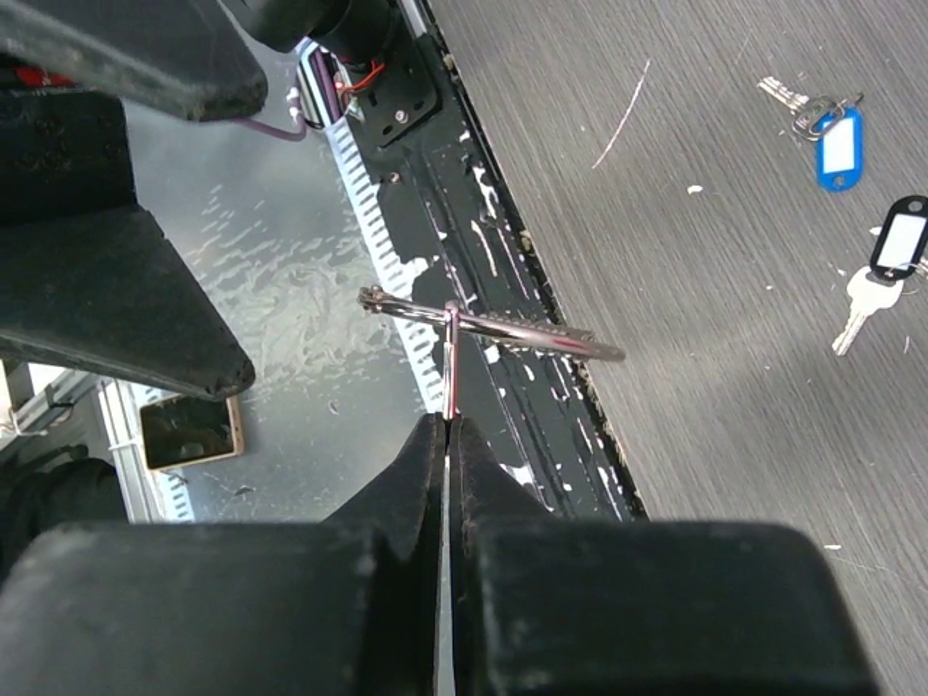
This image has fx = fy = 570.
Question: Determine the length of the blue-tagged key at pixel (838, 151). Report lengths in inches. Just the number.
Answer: 1.9

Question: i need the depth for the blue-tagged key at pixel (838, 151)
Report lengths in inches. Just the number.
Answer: 12.9

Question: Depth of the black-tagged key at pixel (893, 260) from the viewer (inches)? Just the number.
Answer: 12.4

